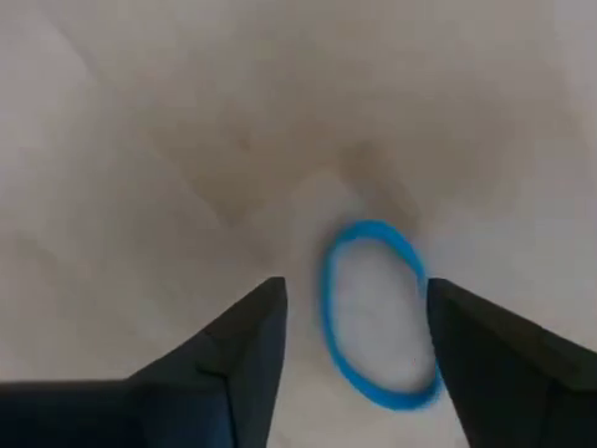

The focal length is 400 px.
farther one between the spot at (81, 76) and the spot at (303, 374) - The spot at (303, 374).
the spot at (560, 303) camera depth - 13cm.
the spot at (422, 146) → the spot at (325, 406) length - 10cm.
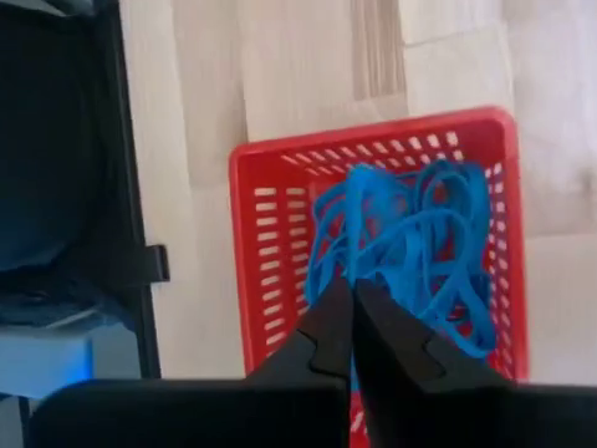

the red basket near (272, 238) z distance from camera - 20cm.
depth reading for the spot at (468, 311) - 17cm.
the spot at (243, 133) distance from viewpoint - 24cm.
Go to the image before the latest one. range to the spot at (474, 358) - 7cm.
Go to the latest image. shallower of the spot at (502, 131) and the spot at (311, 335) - The spot at (311, 335).
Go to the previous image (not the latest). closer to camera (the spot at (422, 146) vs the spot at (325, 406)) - The spot at (422, 146).
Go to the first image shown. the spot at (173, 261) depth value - 12cm.
